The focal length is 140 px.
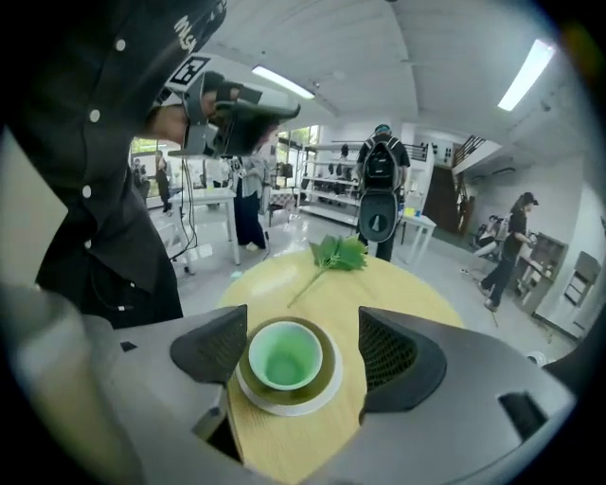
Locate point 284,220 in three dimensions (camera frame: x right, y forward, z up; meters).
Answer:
(-0.420, 3.243, 0.439)

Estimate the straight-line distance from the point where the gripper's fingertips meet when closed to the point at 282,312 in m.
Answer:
0.19

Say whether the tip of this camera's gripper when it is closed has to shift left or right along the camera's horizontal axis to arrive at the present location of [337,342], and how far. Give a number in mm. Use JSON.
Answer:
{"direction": "right", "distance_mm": 67}

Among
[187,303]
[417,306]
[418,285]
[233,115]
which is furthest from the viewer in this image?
[187,303]

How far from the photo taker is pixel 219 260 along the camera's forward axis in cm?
159.8

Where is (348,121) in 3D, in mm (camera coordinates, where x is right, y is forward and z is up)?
(1177, 2955, 3009)

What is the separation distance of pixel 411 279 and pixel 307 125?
4.96 meters

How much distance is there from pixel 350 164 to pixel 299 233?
1827 millimetres

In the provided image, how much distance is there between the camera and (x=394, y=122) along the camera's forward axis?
223.1 centimetres

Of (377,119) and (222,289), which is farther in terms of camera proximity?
(377,119)

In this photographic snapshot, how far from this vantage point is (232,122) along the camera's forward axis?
0.14 metres

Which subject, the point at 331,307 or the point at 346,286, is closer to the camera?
the point at 331,307

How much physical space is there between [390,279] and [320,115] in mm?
4326

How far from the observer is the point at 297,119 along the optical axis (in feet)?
11.38

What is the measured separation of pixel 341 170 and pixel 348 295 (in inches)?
122.90

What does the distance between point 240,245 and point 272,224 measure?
41.22 inches

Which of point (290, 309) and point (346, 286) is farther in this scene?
point (346, 286)

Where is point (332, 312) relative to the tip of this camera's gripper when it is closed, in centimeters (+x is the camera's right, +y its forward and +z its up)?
(6.9, 16.9, -9.8)

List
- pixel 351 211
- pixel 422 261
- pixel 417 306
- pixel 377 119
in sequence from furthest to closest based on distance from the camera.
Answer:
pixel 351 211, pixel 377 119, pixel 422 261, pixel 417 306

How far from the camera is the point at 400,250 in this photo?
7.443ft

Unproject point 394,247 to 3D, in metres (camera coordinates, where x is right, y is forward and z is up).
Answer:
(1.664, 2.342, -0.152)

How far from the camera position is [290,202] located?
2959 millimetres

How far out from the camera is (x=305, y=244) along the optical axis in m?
2.23

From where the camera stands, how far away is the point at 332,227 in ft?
10.06

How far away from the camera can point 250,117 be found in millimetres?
140

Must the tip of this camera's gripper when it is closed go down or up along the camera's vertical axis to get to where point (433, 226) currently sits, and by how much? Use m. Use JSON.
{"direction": "up", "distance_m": 0.185}

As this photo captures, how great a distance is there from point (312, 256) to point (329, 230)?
2472 mm
